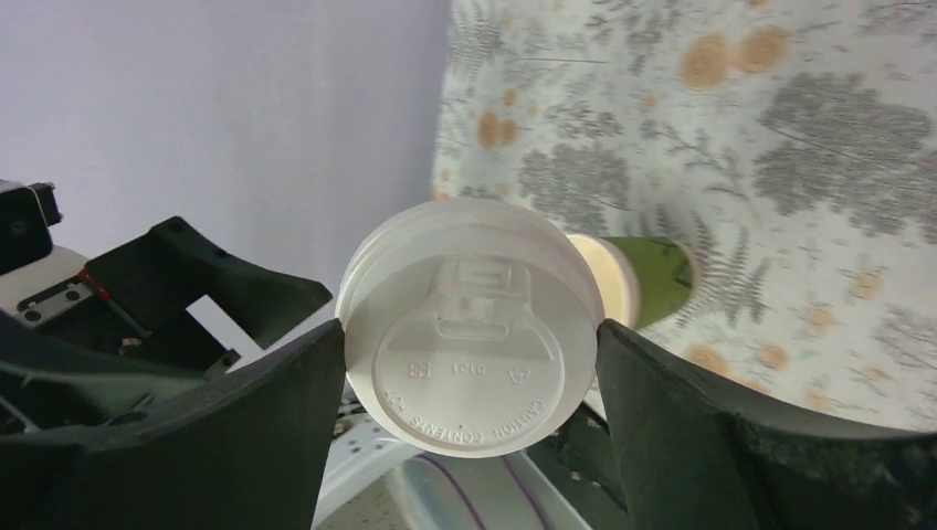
**Where is the small green-sided paper cup left-right relative to the gripper fingers, and how far?**
right by 118 millimeters

**How far are the gripper fingertips from the round white lid at pixel [470, 331]?**
about 13 millimeters

**What's the camera depth reading for the small green-sided paper cup?**
about 324 millimeters

